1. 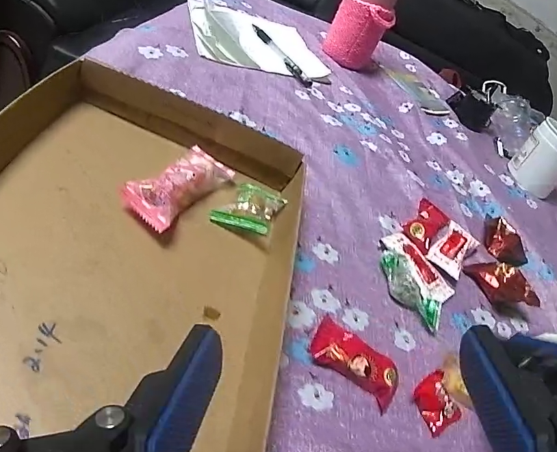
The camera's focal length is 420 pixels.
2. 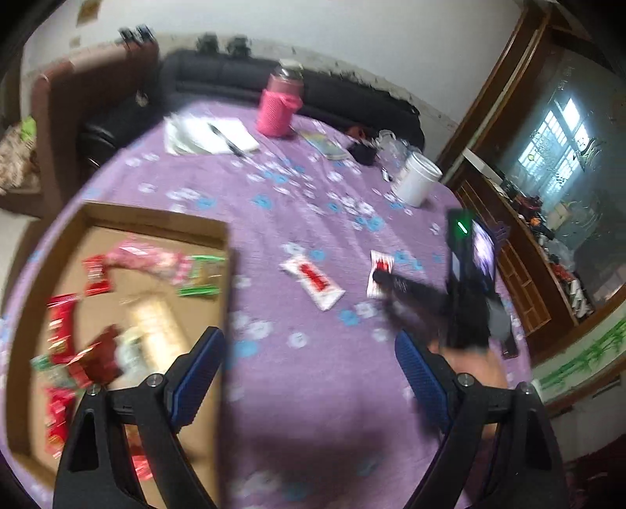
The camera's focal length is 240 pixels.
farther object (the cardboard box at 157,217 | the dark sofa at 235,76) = dark sofa
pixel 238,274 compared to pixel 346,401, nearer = pixel 346,401
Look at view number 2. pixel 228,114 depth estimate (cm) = 51.0
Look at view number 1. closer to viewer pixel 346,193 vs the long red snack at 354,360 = long red snack at 354,360
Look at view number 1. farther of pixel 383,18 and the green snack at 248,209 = pixel 383,18
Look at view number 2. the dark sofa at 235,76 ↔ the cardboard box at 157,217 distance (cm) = 132.4
